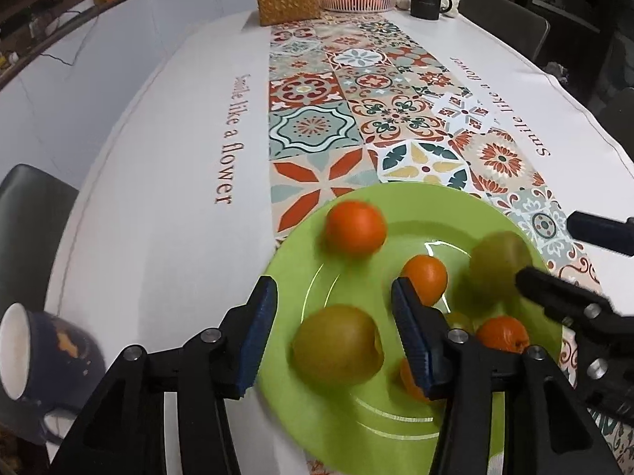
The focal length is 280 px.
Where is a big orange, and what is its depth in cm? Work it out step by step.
Position in the image: (356, 229)
Edges: (325, 221), (386, 236)
Size in the image = sqrt((386 - 325)^2 + (236 - 221)^2) = 63 px
Physical size: about 4.3 cm
Depth = focal length * physical size / size in the image = 280 * 4.3 / 63 = 19.1 cm
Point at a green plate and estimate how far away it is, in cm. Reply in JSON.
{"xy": [428, 204], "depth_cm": 21.4}
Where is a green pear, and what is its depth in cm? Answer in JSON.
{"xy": [337, 344], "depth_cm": 12.6}
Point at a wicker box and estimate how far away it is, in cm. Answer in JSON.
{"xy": [287, 2], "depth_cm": 54.1}
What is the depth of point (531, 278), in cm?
10.4
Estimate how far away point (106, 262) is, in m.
0.211
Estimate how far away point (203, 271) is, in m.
0.206
